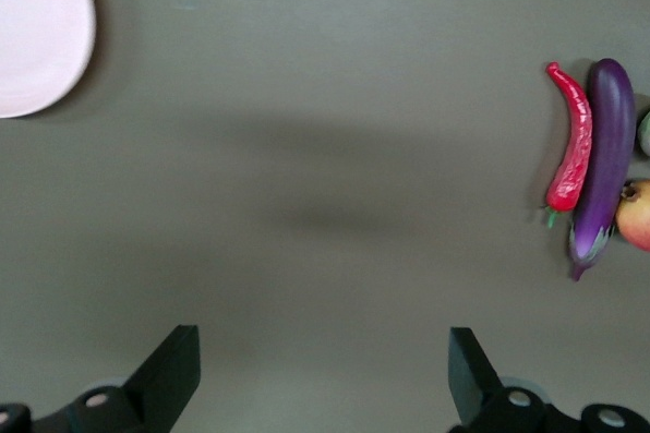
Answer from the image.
Compute the distance along the gripper's forward axis from the finger tips to the pink plate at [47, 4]. No need to be exact.
24 cm.

fingers -> the purple eggplant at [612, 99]: lateral, vertical, depth? No need to be exact.
27 cm right, then 12 cm up, then 27 cm forward.

Approach-axis distance from fingertips to the red chili pepper, please. No need to be exact.
30 cm.

